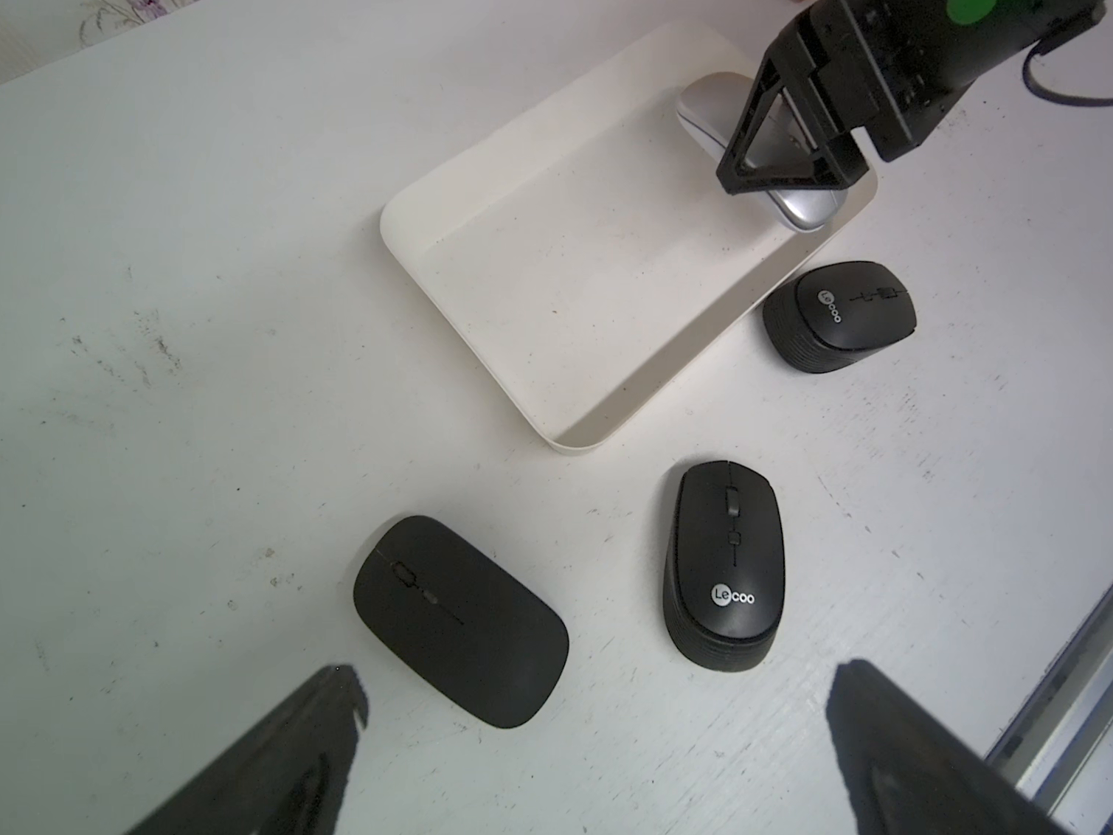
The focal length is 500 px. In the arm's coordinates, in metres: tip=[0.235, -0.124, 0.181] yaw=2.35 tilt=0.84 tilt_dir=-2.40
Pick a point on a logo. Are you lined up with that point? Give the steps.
Logo: pixel (722, 597)
Where the gripper would land if it went straight down: (585, 638)
Error right in the image: about 0.064 m
Error up in the image: about 0.018 m
Image right, in the arm's axes = (cos(yaw), sin(yaw)) = (cos(2.35), sin(2.35)) = (-0.703, 0.711)
Image up, in the arm's axes = (-sin(yaw), cos(yaw)) = (-0.711, -0.703)
Move = error right * image right + error up * image up = 0.064 * (-0.703, 0.711) + 0.018 * (-0.711, -0.703) = (-0.058, 0.033) m
Goal = tip + move = (0.235, -0.124) + (-0.058, 0.033) = (0.177, -0.091) m
Distance to move = sqrt((-0.058)^2 + 0.033^2) = 0.067 m
Lined up (within 0.02 m)? 0.067 >= 0.02, so no
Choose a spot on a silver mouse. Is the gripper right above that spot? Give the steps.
Silver mouse: pixel (777, 136)
Where the gripper would land if it went straight down: (585, 638)
Error right in the image: about 0.091 m
Error up in the image: about 0.218 m
Image right, in the arm's axes = (cos(yaw), sin(yaw)) = (cos(2.35), sin(2.35)) = (-0.703, 0.711)
Image up, in the arm's axes = (-sin(yaw), cos(yaw)) = (-0.711, -0.703)
Move = error right * image right + error up * image up = 0.091 * (-0.703, 0.711) + 0.218 * (-0.711, -0.703) = (-0.219, -0.089) m
Goal = tip + move = (0.235, -0.124) + (-0.219, -0.089) = (0.016, -0.213) m
Distance to move = sqrt((-0.219)^2 + (-0.089)^2) = 0.236 m
Lined up (within 0.02 m)? 0.236 >= 0.02, so no
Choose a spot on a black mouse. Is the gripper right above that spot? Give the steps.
Black mouse: pixel (456, 618)
Where the gripper would land if it went straight down: (585, 638)
Error right in the image: about -0.062 m
Error up in the image: about 0.010 m
Image right, in the arm's axes = (cos(yaw), sin(yaw)) = (cos(2.35), sin(2.35)) = (-0.703, 0.711)
Image up, in the arm's axes = (-sin(yaw), cos(yaw)) = (-0.711, -0.703)
Move = error right * image right + error up * image up = -0.062 * (-0.703, 0.711) + 0.010 * (-0.711, -0.703) = (0.036, -0.051) m
Goal = tip + move = (0.235, -0.124) + (0.036, -0.051) = (0.271, -0.175) m
Distance to move = sqrt(0.036^2 + (-0.051)^2) = 0.062 m
Lined up (within 0.02 m)? 0.062 >= 0.02, so no
